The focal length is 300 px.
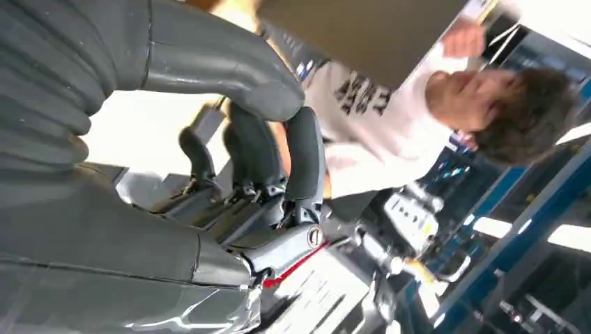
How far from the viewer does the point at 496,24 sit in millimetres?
2839

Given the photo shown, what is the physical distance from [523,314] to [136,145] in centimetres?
224.1

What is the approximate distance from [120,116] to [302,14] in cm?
26.0

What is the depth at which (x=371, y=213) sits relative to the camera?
2.081 metres

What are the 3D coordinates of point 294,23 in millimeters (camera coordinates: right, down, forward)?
(-2, -187, 384)

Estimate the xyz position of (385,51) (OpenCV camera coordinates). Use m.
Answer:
(0.095, -0.126, 0.321)

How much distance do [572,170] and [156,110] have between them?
4452 mm

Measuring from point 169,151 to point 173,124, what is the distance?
57 mm

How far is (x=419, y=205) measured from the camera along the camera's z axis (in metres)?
2.043

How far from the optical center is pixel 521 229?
342.2cm

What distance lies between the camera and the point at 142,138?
42.2 centimetres

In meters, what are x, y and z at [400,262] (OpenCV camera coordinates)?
(0.655, 0.589, 1.892)

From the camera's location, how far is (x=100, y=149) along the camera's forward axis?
14.76 inches

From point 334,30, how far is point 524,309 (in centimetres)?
216.2

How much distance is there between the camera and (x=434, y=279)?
194.5 cm

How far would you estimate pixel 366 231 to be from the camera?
6.505 feet

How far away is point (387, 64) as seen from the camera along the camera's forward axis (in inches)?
12.48
